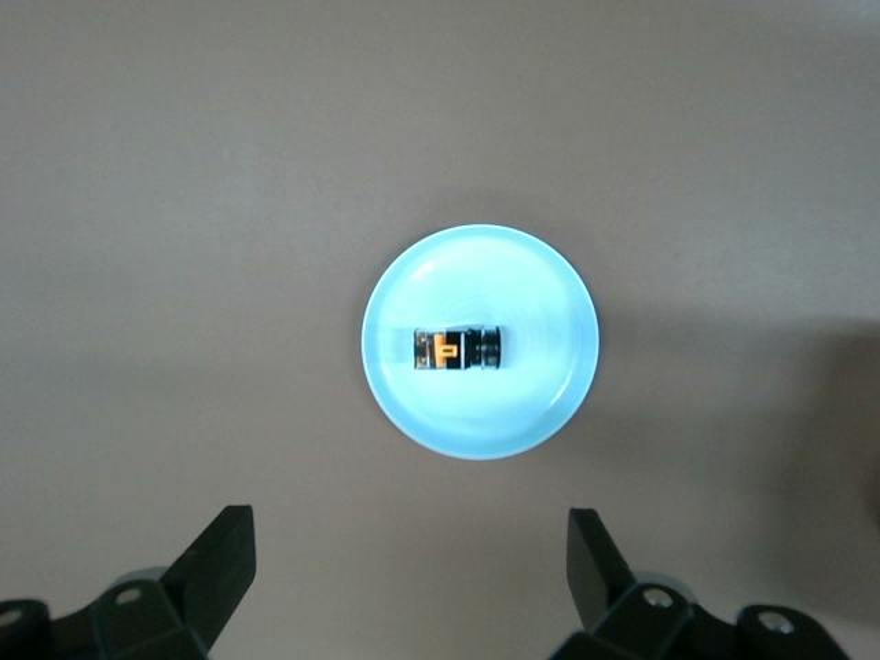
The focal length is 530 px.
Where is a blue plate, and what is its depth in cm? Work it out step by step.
Position in the image: (469, 275)
Edge pixels: (362, 341), (598, 341)
Span in pixels = 598 - 362 = 236 px
Physical span: about 18.5 cm
Distance from the camera = focal length * physical span / span in pixels = 530 * 18.5 / 236 = 41.5 cm
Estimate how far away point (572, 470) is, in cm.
44.7
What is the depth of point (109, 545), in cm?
46.5
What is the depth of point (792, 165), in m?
0.41
